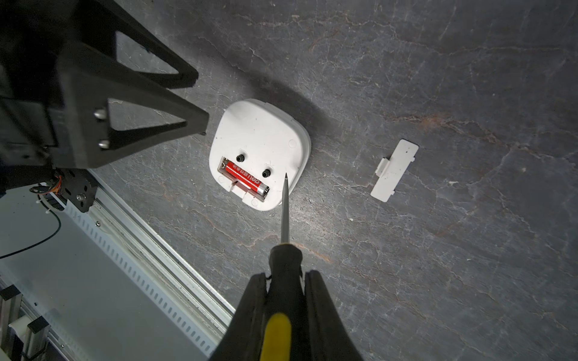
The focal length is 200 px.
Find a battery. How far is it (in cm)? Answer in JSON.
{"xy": [233, 169], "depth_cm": 21.1}
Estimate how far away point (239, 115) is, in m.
0.191
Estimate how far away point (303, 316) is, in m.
0.066
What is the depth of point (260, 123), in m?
0.186
